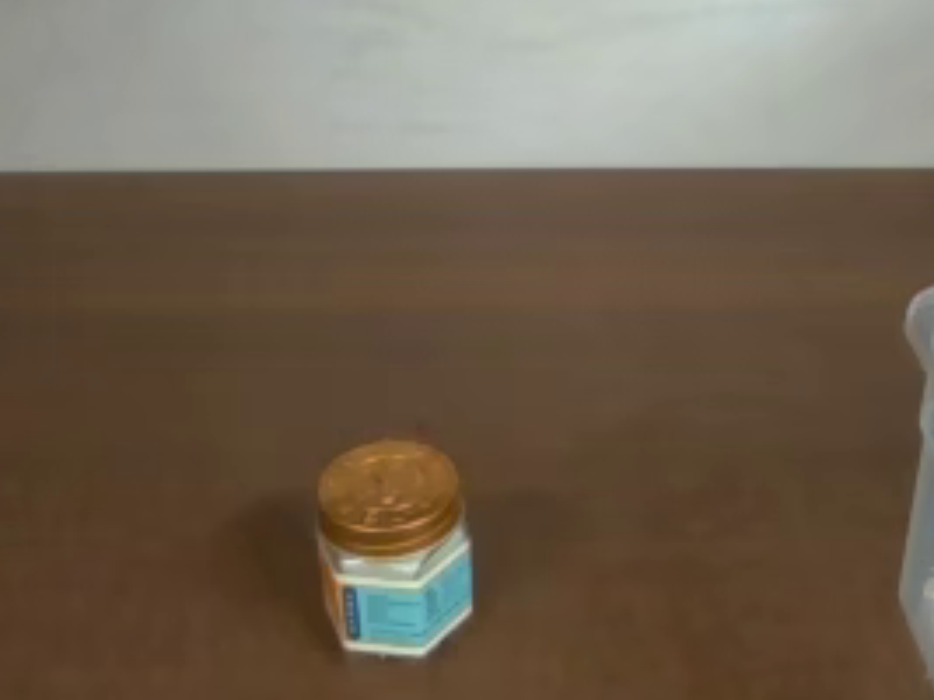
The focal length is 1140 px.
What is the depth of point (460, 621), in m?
0.332
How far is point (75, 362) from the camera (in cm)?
45.6
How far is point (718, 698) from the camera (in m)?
0.312
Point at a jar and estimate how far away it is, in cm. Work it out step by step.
Pixel: (390, 491)
Edges: (395, 442), (395, 656)
Apparent size = 656 - 442 = 214 px
Real size ~ 6.0 cm
Distance = focal length * real size / apparent size = 1140 * 6.0 / 214 = 32.0 cm
